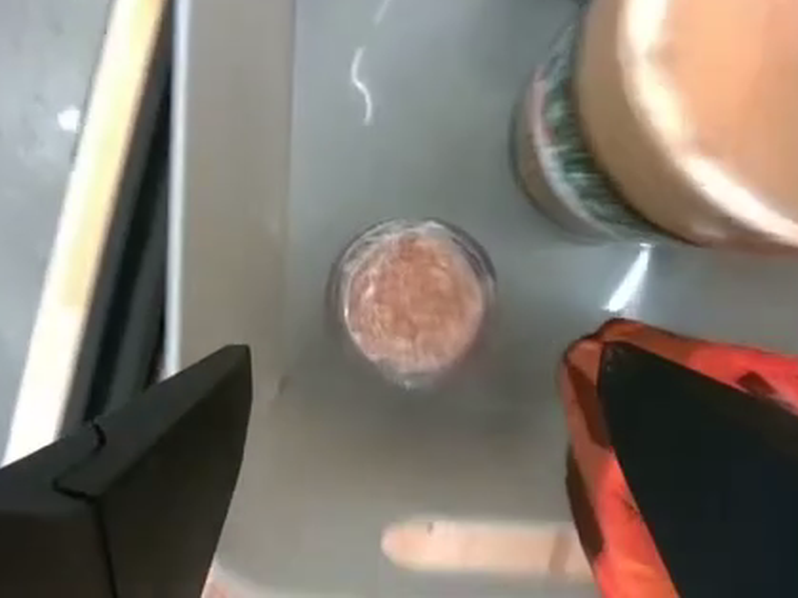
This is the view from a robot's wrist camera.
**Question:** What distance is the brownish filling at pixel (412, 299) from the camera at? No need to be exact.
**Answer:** 7 inches.

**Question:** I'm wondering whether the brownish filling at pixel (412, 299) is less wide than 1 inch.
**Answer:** Nope.

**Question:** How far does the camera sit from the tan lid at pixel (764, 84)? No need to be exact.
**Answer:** 3 inches.

